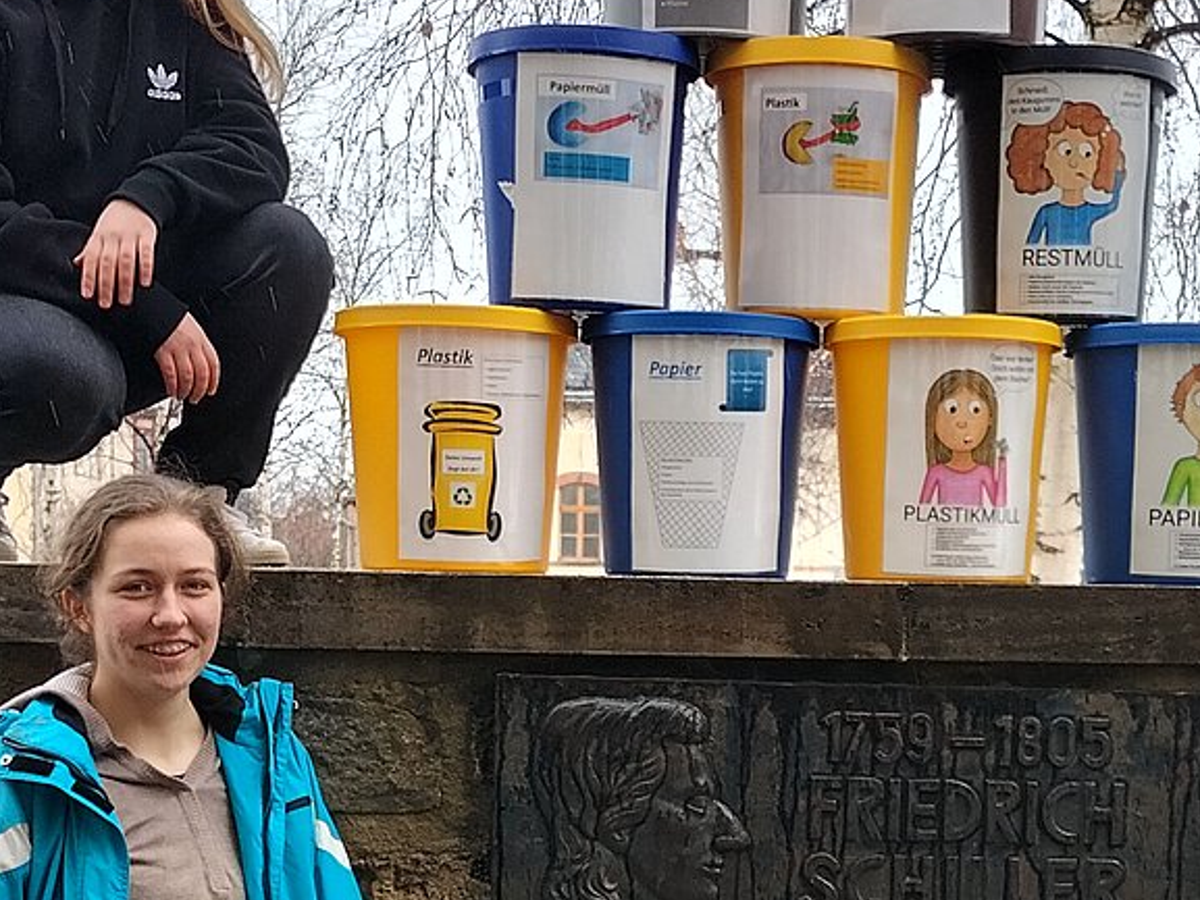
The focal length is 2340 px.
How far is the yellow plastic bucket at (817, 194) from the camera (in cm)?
299.0
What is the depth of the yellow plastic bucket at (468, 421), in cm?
286.9
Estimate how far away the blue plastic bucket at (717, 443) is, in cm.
287.3
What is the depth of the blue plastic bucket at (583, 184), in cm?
292.2
